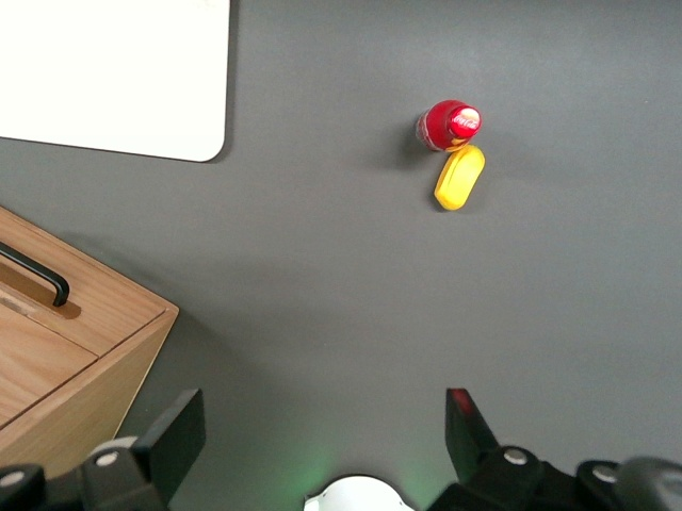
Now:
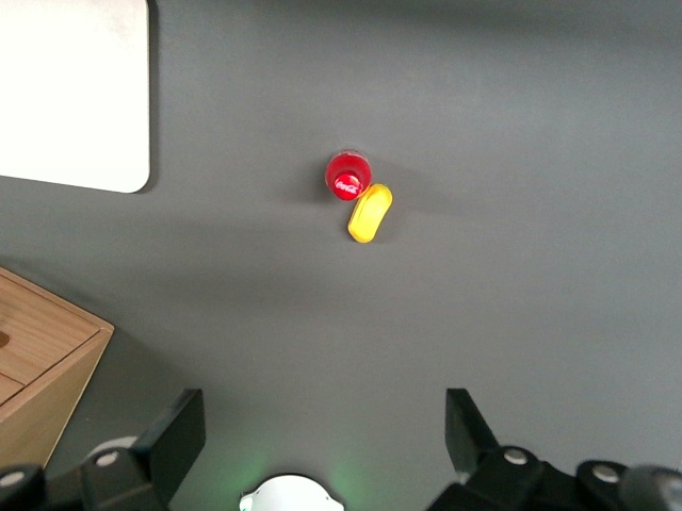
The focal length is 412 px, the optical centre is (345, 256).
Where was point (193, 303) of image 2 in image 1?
[263, 282]
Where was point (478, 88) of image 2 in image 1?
[579, 39]
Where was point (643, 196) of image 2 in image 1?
out of view
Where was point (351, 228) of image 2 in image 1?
[439, 193]
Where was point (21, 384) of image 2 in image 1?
[95, 356]
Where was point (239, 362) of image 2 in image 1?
[309, 347]
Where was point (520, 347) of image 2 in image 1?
[621, 331]
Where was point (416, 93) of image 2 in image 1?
[510, 46]
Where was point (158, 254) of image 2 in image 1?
[228, 229]
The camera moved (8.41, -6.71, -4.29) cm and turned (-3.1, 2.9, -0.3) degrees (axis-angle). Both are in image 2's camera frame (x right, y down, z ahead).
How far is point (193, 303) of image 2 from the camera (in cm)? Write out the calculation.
Same point in image 1: (263, 282)
Lens distortion: small
Corrected for the turn = (263, 282) rotated by (3.1, -2.9, 0.3) degrees = (241, 259)
Shift in x = 241 - 193 = 48 px
Pixels from centre = 241 - 345 = -104 px
Depth = (focal length * move right - pixels from centre * move ahead) / shift = (412 * 8.41 - (-104) * (-4.29)) / 48 = (3464.92 - 446.16) / 48 = 3018.76 / 48 = 62.9 cm
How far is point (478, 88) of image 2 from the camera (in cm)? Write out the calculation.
Same point in image 1: (579, 39)
Lens distortion: small
Corrected for the turn = (579, 39) rotated by (3.1, -2.9, 0.3) degrees = (560, 17)
Shift in x = 560 - 478 = 82 px
Pixels from centre = 560 - 345 = 215 px
Depth = (focal length * move right - pixels from centre * move ahead) / shift = (412 * 8.41 - 215 * (-4.29)) / 82 = (3464.92 - (-922.35)) / 82 = 4387.27 / 82 = 53.5 cm
